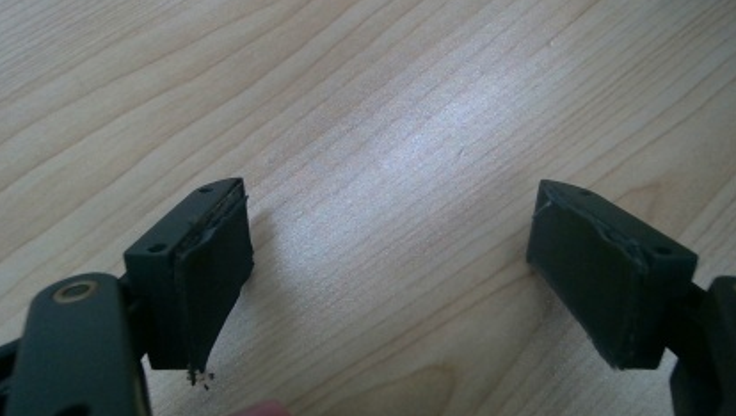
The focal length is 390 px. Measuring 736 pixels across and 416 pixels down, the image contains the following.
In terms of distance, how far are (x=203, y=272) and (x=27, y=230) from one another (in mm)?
80

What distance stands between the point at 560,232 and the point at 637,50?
0.317 feet

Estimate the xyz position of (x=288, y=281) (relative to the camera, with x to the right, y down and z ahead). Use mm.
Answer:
(-21, 20, 104)

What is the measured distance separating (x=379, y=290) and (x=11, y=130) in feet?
0.40

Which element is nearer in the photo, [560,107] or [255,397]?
[255,397]

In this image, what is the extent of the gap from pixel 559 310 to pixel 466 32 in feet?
0.29

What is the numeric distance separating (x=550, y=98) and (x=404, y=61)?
0.05 m

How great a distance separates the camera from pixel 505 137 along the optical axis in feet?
0.38

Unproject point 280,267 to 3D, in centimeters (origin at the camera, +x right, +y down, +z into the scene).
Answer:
(-2.4, 1.6, 10.5)

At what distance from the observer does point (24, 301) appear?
0.335 feet

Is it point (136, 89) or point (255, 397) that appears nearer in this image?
point (255, 397)

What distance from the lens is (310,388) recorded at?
0.316 feet

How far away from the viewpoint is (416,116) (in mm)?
117

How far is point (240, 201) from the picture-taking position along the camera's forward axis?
0.08 meters

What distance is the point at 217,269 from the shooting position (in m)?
0.07

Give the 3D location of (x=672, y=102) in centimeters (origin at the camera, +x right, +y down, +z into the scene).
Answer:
(9.4, -3.3, 11.9)

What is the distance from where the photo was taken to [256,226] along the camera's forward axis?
0.354 feet

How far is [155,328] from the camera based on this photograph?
0.198 ft

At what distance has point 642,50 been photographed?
0.12 metres
